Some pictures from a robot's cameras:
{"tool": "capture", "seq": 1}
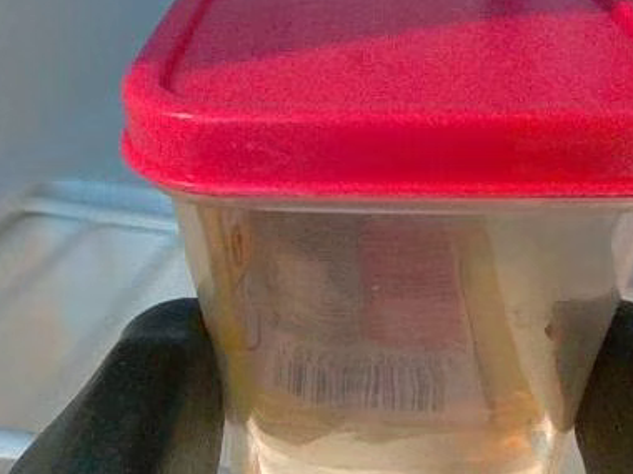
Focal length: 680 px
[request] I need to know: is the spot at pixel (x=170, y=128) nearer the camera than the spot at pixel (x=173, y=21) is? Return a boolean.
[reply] true
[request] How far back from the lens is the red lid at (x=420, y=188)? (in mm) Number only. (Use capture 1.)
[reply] 63
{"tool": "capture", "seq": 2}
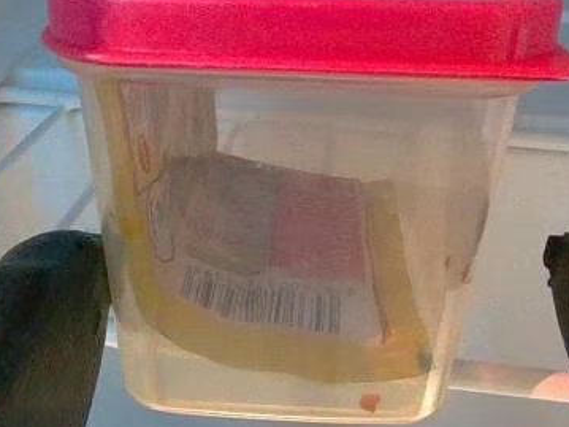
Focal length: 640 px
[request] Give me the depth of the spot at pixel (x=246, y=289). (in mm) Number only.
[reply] 95
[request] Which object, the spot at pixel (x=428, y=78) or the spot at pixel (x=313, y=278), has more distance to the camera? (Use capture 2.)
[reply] spot at pixel (x=313, y=278)
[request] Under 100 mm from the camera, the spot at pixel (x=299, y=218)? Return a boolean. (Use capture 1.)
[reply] true
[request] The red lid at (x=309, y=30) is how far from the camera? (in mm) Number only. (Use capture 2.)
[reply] 68
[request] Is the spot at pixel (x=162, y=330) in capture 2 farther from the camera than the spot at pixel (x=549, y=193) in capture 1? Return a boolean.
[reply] true
